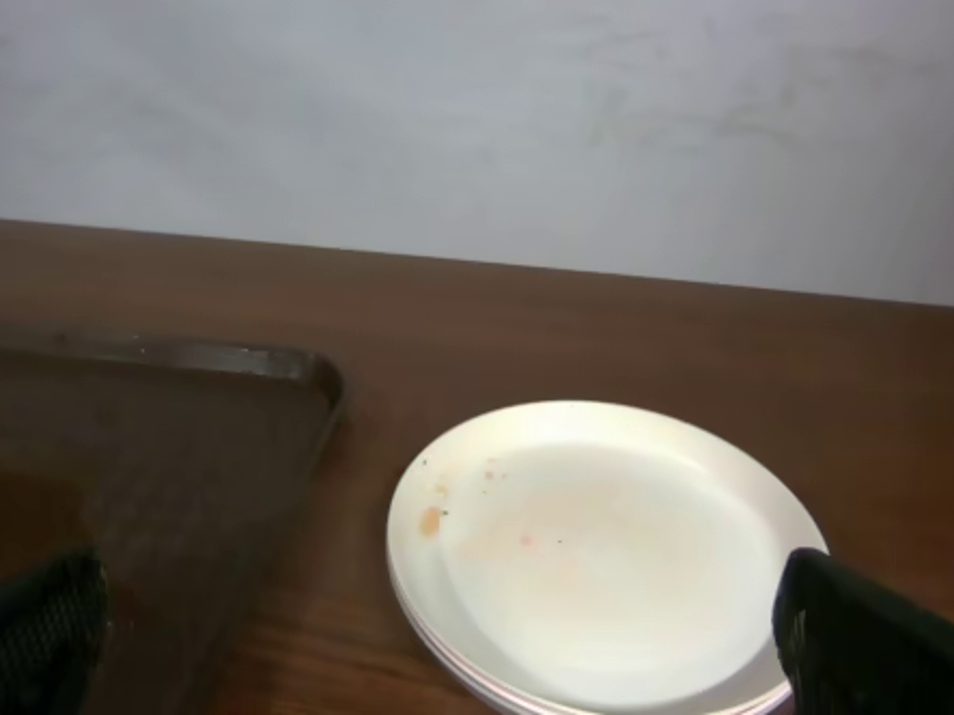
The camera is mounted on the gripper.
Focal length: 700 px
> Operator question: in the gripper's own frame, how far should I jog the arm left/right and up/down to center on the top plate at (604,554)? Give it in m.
Right by 0.075 m / down by 0.158 m.
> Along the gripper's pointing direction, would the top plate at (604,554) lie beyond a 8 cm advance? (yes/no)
Yes.
